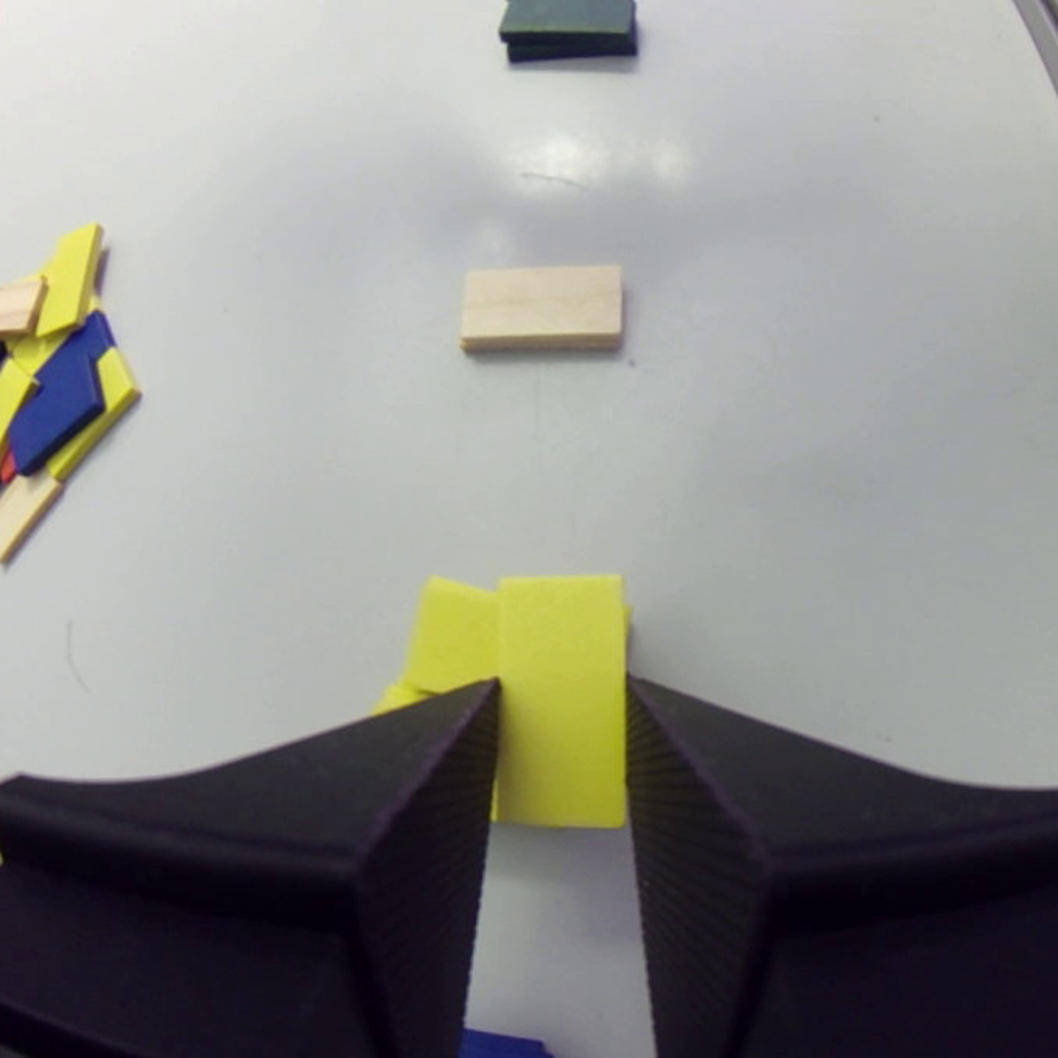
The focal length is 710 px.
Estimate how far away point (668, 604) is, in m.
0.16
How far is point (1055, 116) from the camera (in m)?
0.17
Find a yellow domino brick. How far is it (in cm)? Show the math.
Position in the image: (562, 645)
Edge pixels: (560, 578), (560, 826)
Size in the image = 826 - 578 = 248 px
Physical size ≈ 5.0 cm
Distance = focal length * physical size / size in the image = 710 * 5.0 / 248 = 14.3 cm
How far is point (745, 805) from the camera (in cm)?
5.8
